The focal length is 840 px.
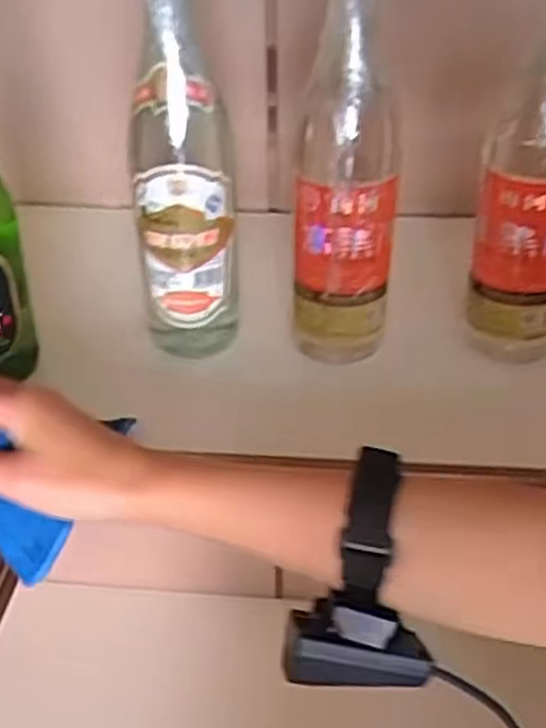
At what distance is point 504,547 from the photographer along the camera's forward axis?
374 millimetres

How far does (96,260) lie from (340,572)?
1.943 feet

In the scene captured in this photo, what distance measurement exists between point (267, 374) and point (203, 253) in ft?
1.381

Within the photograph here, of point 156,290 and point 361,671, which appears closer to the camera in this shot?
point 361,671

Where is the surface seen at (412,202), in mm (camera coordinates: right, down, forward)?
(134, -155, 824)

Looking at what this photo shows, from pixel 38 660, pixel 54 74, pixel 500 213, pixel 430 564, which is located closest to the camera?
pixel 430 564

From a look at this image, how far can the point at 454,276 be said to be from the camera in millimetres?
823

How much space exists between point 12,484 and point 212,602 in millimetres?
446

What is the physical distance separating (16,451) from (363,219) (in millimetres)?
254

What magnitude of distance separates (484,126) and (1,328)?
1.654ft

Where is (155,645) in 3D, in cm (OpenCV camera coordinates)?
(-11.7, 28.1, 82.0)

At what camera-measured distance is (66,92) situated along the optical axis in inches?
37.26

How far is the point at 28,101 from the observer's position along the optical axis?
0.959 metres

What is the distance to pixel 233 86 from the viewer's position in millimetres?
680

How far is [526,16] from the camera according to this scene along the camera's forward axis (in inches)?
28.90

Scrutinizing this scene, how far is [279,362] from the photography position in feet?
3.097

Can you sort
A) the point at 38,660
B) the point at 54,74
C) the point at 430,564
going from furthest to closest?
the point at 54,74 > the point at 38,660 > the point at 430,564

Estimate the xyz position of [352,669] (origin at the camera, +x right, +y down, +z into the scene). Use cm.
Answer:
(3.8, 14.8, 40.3)

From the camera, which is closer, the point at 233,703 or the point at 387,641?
the point at 387,641

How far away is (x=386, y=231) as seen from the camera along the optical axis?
542mm

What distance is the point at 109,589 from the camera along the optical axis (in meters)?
0.807

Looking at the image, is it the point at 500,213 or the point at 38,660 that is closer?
the point at 500,213

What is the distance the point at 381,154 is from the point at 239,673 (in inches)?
20.69
